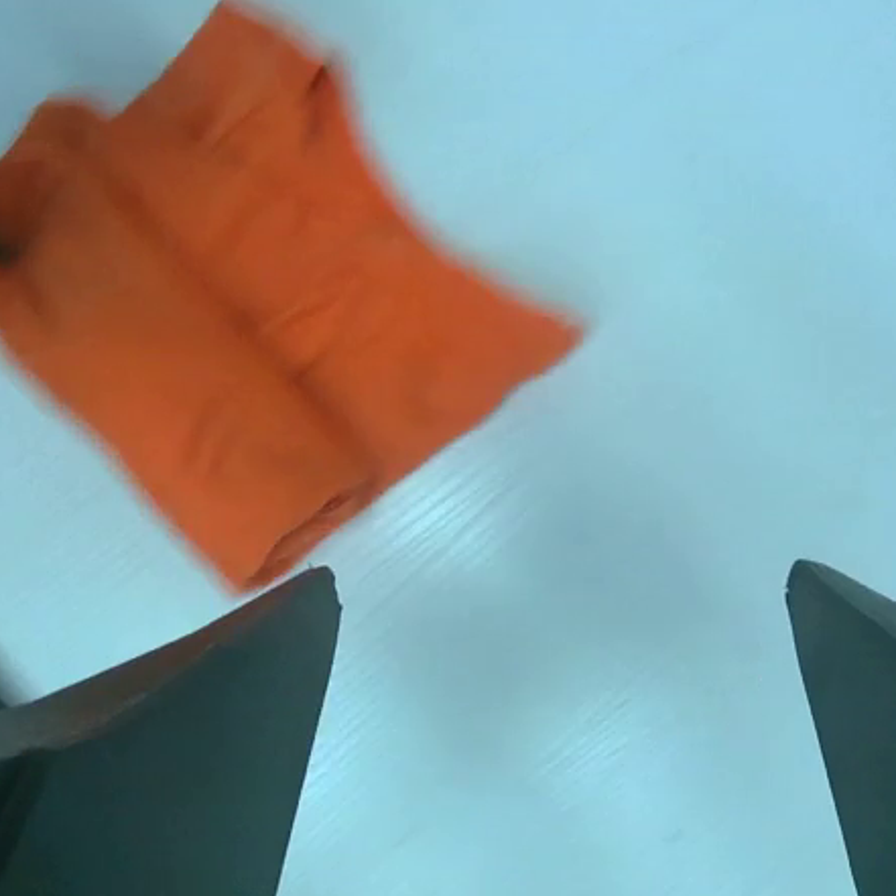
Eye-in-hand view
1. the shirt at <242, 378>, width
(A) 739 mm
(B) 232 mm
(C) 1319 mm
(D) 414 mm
B
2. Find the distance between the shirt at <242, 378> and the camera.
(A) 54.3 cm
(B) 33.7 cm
B
